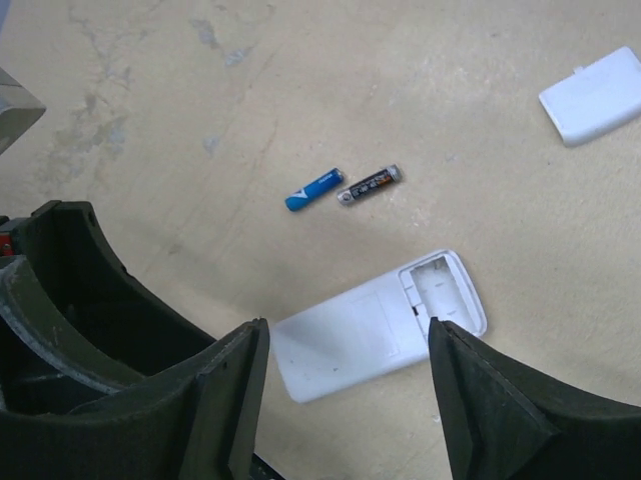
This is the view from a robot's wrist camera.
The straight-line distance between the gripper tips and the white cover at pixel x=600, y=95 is 18 centimeters.
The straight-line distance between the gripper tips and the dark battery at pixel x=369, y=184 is 14 centimeters.
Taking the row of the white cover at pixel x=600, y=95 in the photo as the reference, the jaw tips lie below it.
